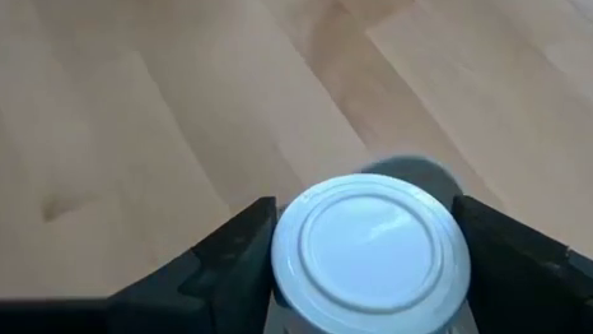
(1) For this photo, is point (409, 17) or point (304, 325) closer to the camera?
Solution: Point (304, 325)
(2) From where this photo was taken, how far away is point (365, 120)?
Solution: 0.269 m
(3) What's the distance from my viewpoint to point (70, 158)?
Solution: 0.283 m
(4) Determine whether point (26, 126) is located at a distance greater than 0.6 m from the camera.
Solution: No
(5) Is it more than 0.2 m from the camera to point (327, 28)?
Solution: Yes
